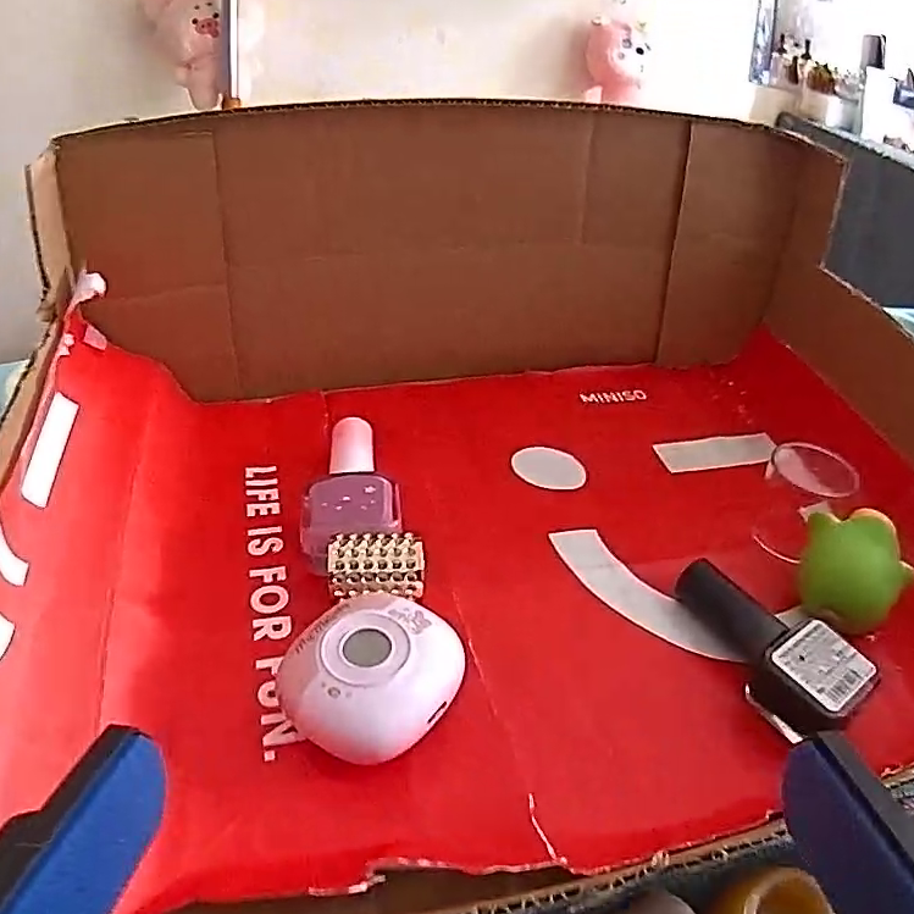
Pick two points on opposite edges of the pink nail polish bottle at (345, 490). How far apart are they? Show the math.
True size: about 3.2 cm
Edges: (301, 510), (383, 475)
Apparent size = sqrt((383 - 301)^2 + (510 - 475)^2) = 89 px
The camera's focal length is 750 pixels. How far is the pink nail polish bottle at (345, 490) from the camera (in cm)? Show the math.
Depth = focal length * true size / apparent size = 750 * 3.2 / 89 = 27.0 cm
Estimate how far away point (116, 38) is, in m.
0.975
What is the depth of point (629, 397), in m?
0.370
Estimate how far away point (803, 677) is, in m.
0.212
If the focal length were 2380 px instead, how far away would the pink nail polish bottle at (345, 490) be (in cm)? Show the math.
Depth = focal length * true size / apparent size = 2380 * 3.2 / 89 = 85.6 cm
